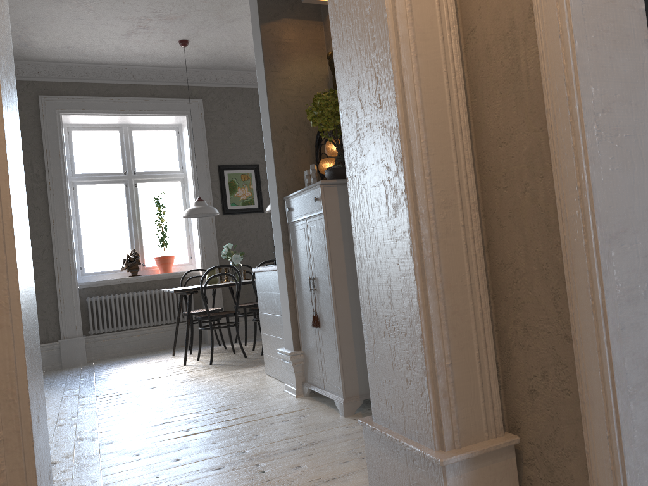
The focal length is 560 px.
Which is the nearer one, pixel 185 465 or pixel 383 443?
pixel 383 443

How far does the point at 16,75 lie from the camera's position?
6045mm

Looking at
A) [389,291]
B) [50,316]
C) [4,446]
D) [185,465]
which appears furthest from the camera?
[50,316]

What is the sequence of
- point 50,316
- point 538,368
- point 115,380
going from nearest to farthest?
point 538,368 < point 115,380 < point 50,316

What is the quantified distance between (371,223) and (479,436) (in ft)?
2.26

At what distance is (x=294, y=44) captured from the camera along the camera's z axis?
3.78m

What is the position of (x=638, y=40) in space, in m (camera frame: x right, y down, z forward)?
(0.70, -0.49, 1.35)

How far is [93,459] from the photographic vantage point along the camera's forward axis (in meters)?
2.75

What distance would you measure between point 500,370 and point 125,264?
5.81 metres

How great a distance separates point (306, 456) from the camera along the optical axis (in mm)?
2472

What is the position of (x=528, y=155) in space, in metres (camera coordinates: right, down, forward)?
(0.47, -0.23, 1.46)

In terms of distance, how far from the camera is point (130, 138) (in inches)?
271

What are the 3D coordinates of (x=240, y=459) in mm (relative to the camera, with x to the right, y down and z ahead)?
(-489, 979, 2538)

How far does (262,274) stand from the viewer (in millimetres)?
4299

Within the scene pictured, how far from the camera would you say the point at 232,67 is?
6.80 metres

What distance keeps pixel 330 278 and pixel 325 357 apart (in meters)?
0.51

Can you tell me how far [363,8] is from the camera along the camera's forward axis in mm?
1660

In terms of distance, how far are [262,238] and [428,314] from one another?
5.72 metres

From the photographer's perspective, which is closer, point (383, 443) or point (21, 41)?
point (383, 443)

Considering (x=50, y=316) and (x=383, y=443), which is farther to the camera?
(x=50, y=316)

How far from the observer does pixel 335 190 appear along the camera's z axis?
10.2 feet

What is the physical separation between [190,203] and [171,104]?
121 cm

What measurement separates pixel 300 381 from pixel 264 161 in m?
4.11
